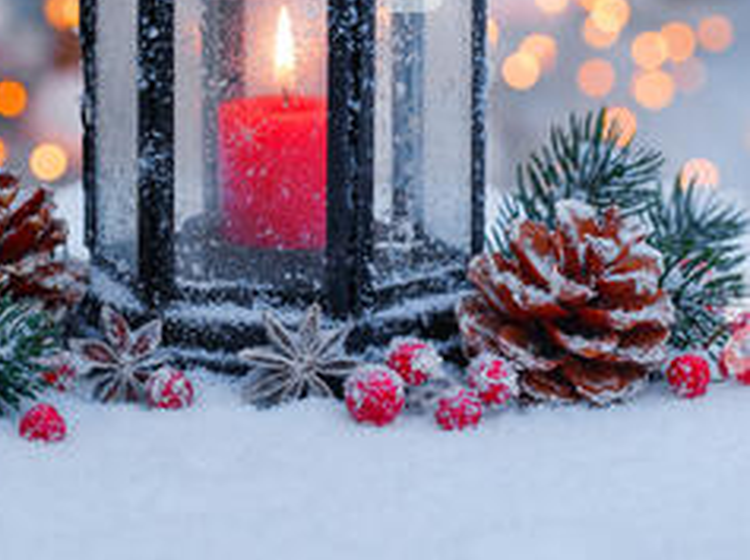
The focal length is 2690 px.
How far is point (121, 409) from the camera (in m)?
0.722
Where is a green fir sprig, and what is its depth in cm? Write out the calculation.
Location: (583, 172)
Endpoints: (507, 194), (659, 153)
Size in pixels = √((659 - 507)² + (194 - 153)²) = 157 px
Real size ≈ 4.7 cm
Distance = focal length · real size / size in pixels = 2690 · 4.7 / 157 = 80.5 cm
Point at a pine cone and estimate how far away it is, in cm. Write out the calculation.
Location: (571, 305)
Endpoints: (466, 298), (672, 317)
Size in pixels = √((672 - 466)² + (317 - 298)²) = 207 px
Real size ≈ 5.5 cm
Distance = focal length · real size / size in pixels = 2690 · 5.5 / 207 = 71.5 cm
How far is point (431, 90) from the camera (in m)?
0.753
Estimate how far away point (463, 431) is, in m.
0.707
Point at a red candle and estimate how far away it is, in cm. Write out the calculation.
Location: (273, 162)
Endpoints: (270, 248), (283, 7)
Size in pixels = √((283 - 270)² + (248 - 7)²) = 241 px
Real size ≈ 6.6 cm
Distance = focal length · real size / size in pixels = 2690 · 6.6 / 241 = 73.7 cm
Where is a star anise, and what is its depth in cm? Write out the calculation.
Location: (295, 359)
Endpoints: (245, 387), (349, 330)
Size in pixels = √((349 - 245)² + (387 - 330)²) = 119 px
Real size ≈ 3.2 cm
Distance = focal length · real size / size in pixels = 2690 · 3.2 / 119 = 72.3 cm
